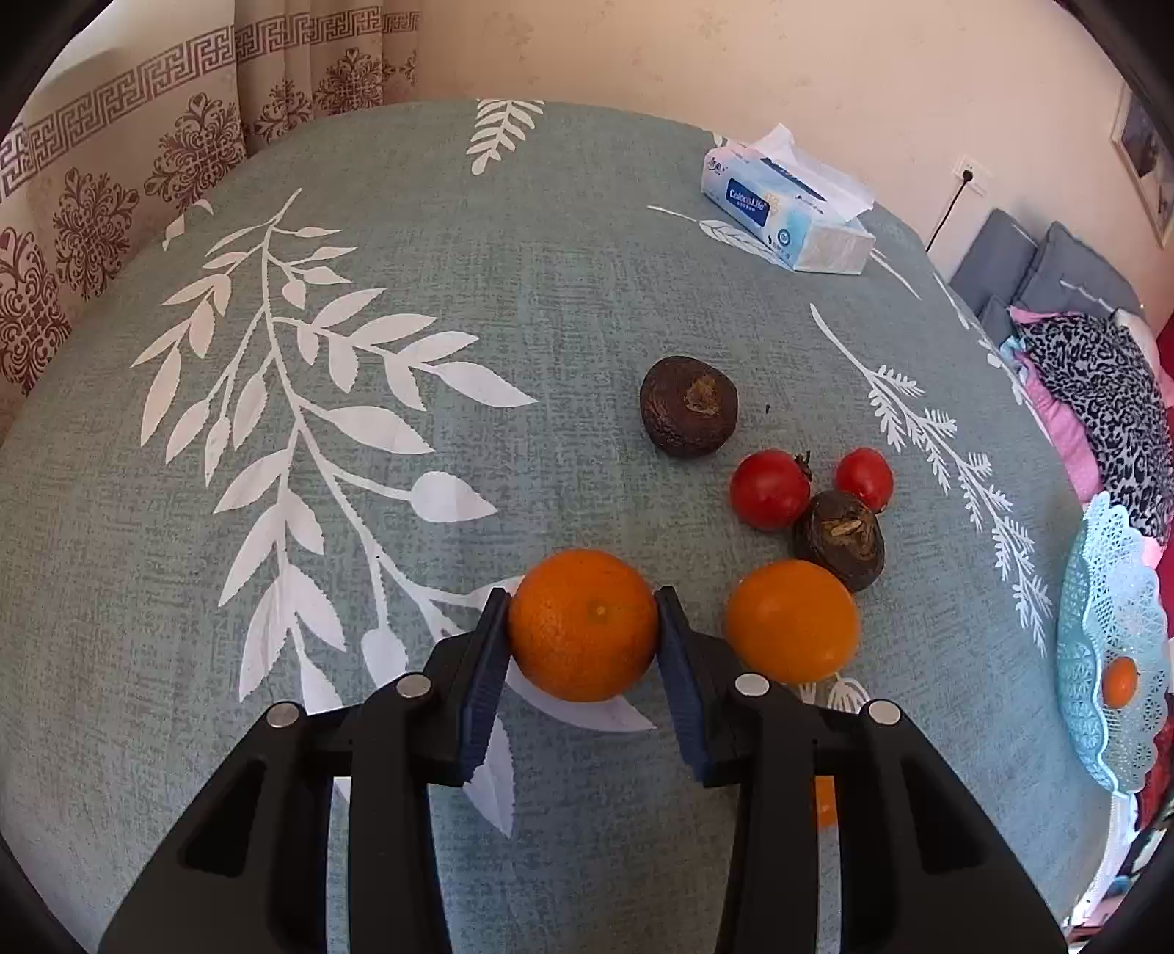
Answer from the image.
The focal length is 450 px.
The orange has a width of 0.04 metres.
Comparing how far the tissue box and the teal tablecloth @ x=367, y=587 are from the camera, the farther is the tissue box.
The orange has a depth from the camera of 0.10 metres.
